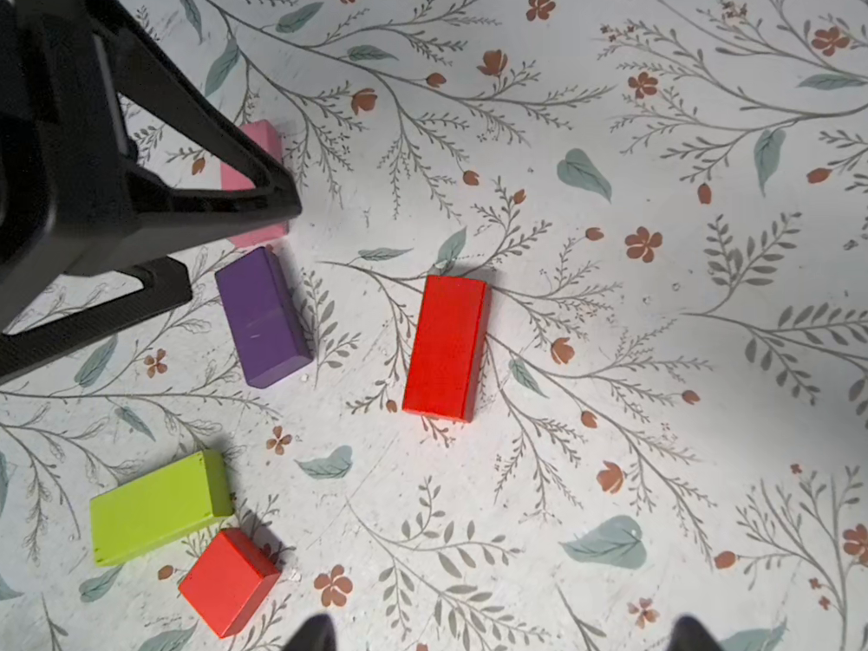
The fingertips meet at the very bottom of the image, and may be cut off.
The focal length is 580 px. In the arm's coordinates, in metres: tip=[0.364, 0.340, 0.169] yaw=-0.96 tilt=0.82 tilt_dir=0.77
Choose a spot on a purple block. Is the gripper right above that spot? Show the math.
Purple block: at (257, 302)
Where the gripper would land: (572, 584)
Offset right in the image ≈ -0.148 m
Offset up in the image ≈ 0.117 m
Image right, in the arm's axes = (cos(yaw), sin(yaw)) = (cos(-0.96), sin(-0.96)) = (0.574, -0.819)
Image up, in the arm's axes = (-sin(yaw), cos(yaw)) = (0.819, 0.574)
Move = offset right × image right + offset up × image up = -0.148 × (0.574, -0.819) + 0.117 × (0.819, 0.574) = (0.011, 0.188) m
Goal = tip + move = (0.364, 0.340) + (0.011, 0.188) = (0.375, 0.528) m
Length of the move = √(0.011² + 0.188²) = 0.188 m
Lined up (within 0.02 m)? 0.188 ≥ 0.02, so no
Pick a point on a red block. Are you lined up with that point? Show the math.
Red block: at (447, 346)
Where the gripper would land: (572, 584)
Offset right in the image ≈ -0.051 m
Offset up in the image ≈ 0.092 m
Image right, in the arm's axes = (cos(yaw), sin(yaw)) = (cos(-0.96), sin(-0.96)) = (0.574, -0.819)
Image up, in the arm's axes = (-sin(yaw), cos(yaw)) = (0.819, 0.574)
Move = offset right × image right + offset up × image up = -0.051 × (0.574, -0.819) + 0.092 × (0.819, 0.574) = (0.046, 0.095) m
Goal = tip + move = (0.364, 0.340) + (0.046, 0.095) = (0.410, 0.435) m
Length of the move = √(0.046² + 0.095²) = 0.106 m
Lined up (within 0.02 m)? 0.106 ≥ 0.02, so no
